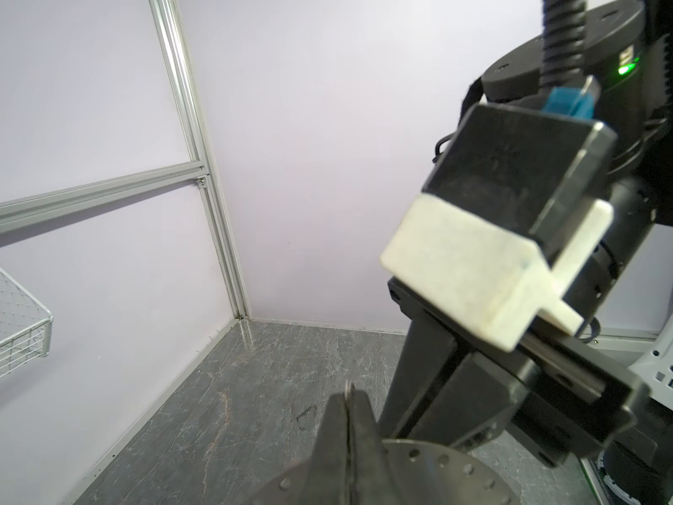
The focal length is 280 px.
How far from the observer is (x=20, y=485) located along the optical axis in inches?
15.81

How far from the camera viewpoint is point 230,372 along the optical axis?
2.063 ft

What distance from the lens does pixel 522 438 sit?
116 mm

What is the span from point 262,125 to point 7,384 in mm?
574

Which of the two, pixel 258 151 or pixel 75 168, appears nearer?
pixel 75 168

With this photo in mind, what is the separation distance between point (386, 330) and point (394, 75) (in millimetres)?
520

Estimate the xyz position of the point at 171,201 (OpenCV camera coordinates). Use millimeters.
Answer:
(-366, -107, 635)

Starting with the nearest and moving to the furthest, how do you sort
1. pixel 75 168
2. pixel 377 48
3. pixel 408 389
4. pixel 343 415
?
pixel 343 415 → pixel 408 389 → pixel 75 168 → pixel 377 48

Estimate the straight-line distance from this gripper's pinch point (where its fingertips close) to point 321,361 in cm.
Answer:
56.0

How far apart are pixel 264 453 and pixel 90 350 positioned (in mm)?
336

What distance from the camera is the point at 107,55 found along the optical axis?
0.494m

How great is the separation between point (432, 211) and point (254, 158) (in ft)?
2.221

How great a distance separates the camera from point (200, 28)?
59.9 centimetres

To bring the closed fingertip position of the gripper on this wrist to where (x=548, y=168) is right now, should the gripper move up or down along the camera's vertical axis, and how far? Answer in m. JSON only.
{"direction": "up", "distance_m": 0.065}

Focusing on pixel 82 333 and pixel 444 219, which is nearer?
pixel 444 219

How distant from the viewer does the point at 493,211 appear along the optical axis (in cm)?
5.8

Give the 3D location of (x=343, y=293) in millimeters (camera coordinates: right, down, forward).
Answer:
(21, 99, 742)

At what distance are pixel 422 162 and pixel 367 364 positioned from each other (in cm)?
41.0

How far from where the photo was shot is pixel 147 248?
0.585 m

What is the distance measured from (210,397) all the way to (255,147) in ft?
1.679

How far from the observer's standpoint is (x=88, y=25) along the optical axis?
46.6cm

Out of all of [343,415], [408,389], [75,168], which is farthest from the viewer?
[75,168]

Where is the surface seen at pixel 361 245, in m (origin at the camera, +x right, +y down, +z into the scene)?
(0.060, -0.016, 0.680)

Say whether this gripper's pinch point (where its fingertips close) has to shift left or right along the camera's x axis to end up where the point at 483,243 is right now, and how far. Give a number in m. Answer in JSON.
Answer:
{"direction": "right", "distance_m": 0.028}

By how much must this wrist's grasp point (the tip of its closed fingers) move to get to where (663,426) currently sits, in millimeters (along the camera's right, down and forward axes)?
(332, 116, 188)

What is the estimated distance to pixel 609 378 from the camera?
0.093 metres

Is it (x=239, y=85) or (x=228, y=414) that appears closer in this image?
(x=228, y=414)
